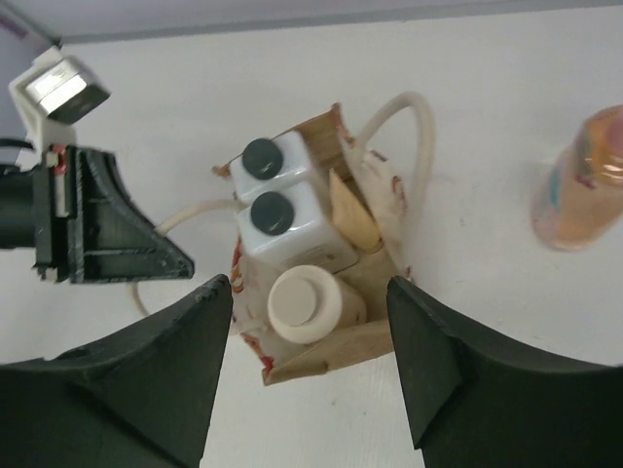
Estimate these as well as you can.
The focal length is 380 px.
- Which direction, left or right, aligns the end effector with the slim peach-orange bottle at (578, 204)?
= right
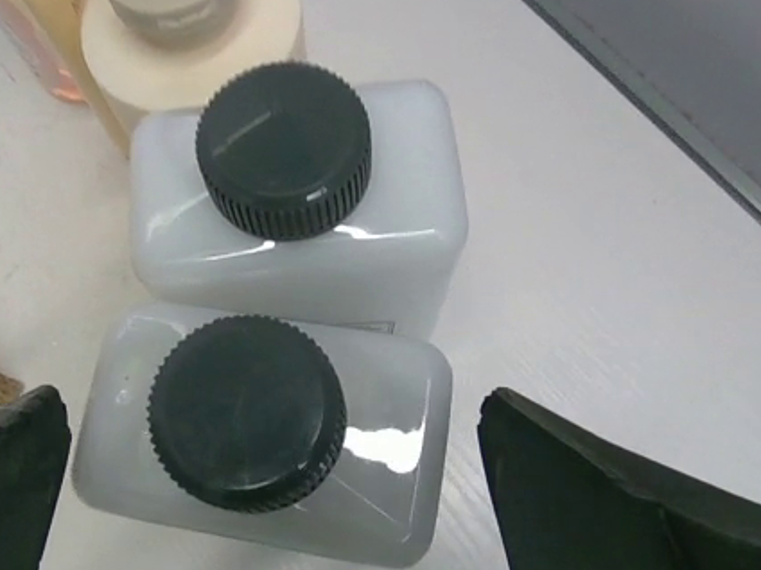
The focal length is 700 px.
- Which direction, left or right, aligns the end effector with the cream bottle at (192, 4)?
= left
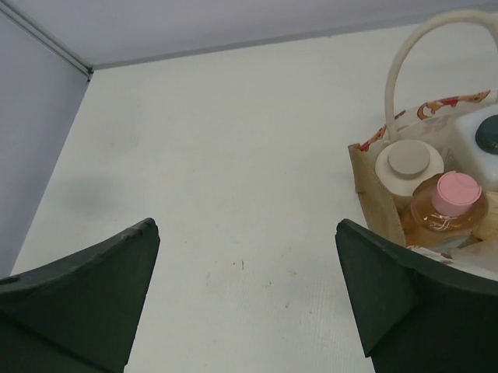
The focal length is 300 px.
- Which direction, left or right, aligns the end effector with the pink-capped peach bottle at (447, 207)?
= right
